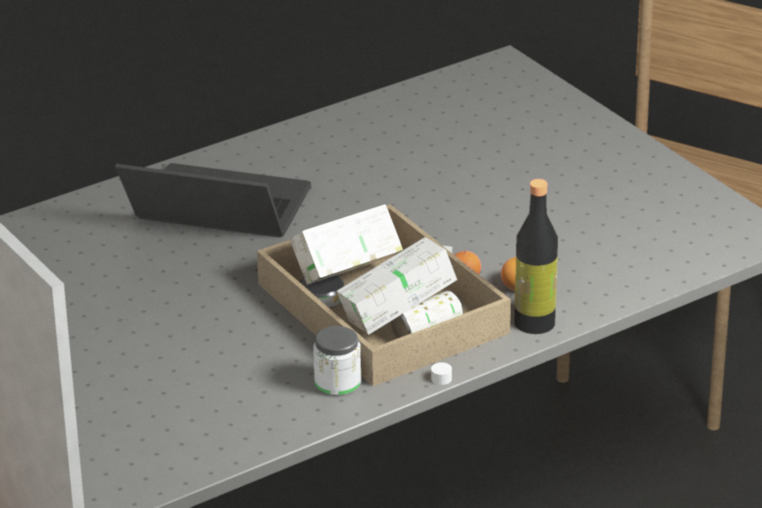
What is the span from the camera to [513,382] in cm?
587.9

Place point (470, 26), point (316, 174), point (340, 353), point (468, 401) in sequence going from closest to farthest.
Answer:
point (340, 353) → point (316, 174) → point (468, 401) → point (470, 26)

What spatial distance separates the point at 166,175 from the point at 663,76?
146.4 cm

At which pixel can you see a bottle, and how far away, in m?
(536, 267), 4.572 m

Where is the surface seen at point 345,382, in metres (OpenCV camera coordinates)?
(-0.063, 0.227, 4.477)

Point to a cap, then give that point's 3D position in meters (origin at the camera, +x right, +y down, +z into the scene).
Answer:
(441,373), at (0.108, 0.213, 4.510)

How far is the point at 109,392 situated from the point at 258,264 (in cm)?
43.0

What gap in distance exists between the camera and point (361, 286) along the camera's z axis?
4.579 m

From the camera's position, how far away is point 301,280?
4.742 m

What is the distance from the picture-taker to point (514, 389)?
585.5 cm

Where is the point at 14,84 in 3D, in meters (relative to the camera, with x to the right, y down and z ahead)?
(-1.029, -0.476, 7.108)

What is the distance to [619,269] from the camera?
4833 mm

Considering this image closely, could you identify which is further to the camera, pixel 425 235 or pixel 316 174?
pixel 316 174

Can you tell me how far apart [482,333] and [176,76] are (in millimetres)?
2716

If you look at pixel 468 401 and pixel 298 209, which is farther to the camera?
pixel 468 401

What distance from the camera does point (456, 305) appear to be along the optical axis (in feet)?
15.185

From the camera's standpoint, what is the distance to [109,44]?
7.308m

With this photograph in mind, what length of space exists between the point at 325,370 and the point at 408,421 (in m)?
1.309

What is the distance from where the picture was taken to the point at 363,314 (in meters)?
4.547
